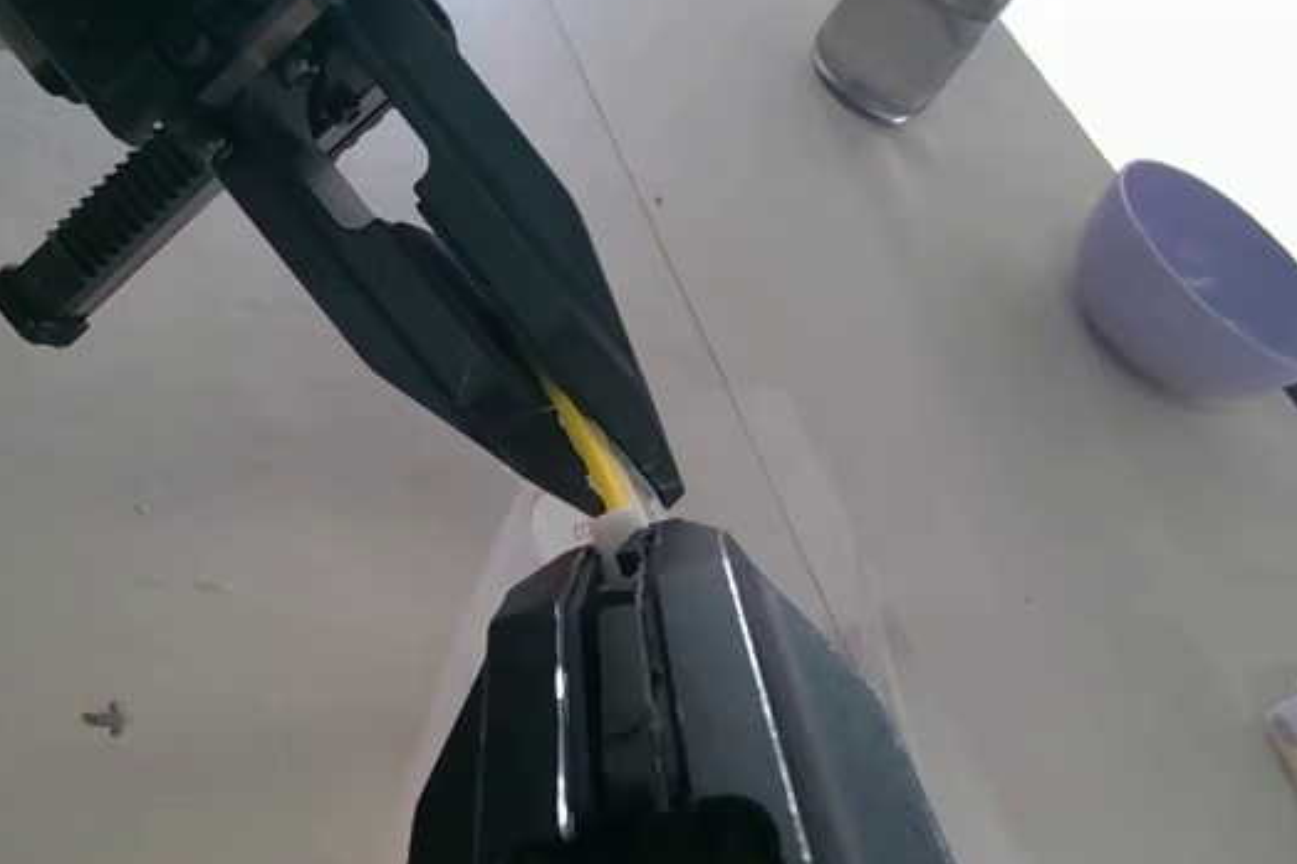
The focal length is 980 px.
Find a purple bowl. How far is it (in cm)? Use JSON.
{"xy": [1206, 258], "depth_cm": 54.7}
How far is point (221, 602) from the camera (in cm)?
23.6
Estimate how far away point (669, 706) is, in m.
0.07
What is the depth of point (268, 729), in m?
0.23
